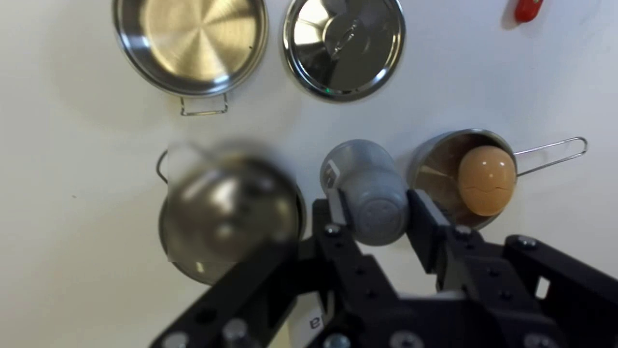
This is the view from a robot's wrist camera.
the brown egg @ column 487, row 179 to the shallow open pot @ column 197, row 43 straight line	248 mm
the grey shaker-like bottle @ column 359, row 161 to the loose lid @ column 344, row 48 straight line	143 mm
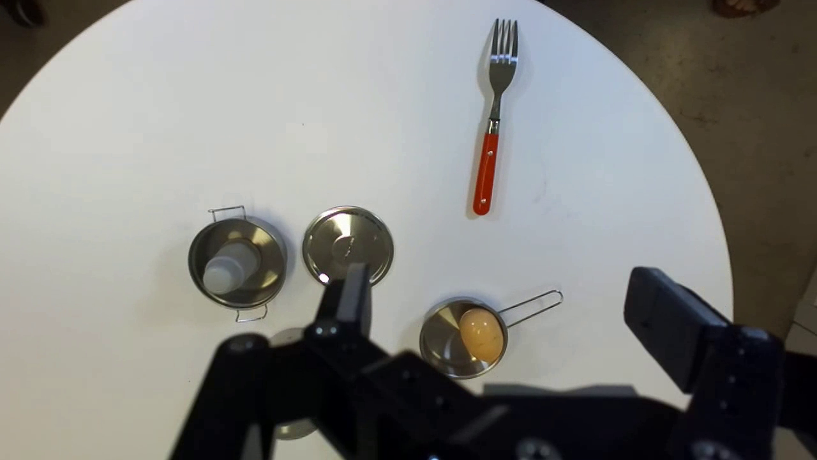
the flat metal lid @ column 348, row 230 to the small metal pan @ column 441, row 338 straight line	160 mm
the brownish egg @ column 482, row 336 to the red-handled fork @ column 486, row 168 straight line	177 mm
